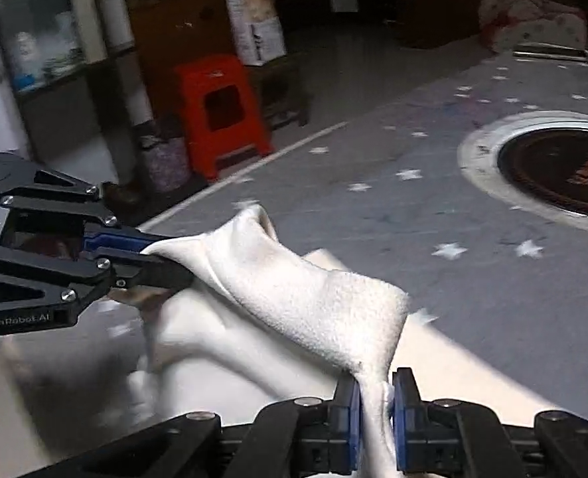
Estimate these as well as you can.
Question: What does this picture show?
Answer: Robot grippers are holding a piece of white fabric above a grey surface patterned with white stars.

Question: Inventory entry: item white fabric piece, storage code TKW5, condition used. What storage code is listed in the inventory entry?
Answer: The storage code listed is TKW5.

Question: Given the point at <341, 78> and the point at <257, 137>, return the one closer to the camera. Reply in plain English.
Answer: The point at <257, 137> sits closer.

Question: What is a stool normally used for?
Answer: Sitting on.

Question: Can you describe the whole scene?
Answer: Black grippers with blue inner pads hold a soft white fabric over a grey surface decorated with white stars. A round dark panel with a pale rim is set into the surface on the right. A red plastic stool and some household items are in the background.

